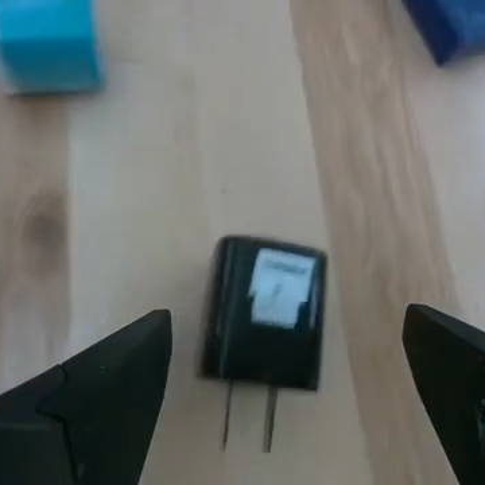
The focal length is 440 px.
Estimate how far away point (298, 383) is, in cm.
11.0
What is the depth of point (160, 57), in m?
0.17
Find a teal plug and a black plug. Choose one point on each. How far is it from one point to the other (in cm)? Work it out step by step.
Teal plug: pixel (41, 39), depth ≈ 12.7 cm
Black plug: pixel (267, 310), depth ≈ 11.3 cm
Gap across the image ≈ 10.2 cm
Depth gap = 12.7 − 11.3 = 1.4 cm
Total distance = √(gap across the image² + depth gap²) = √(10.2² + 1.4²) = 10.3 cm
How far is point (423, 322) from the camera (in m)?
0.10
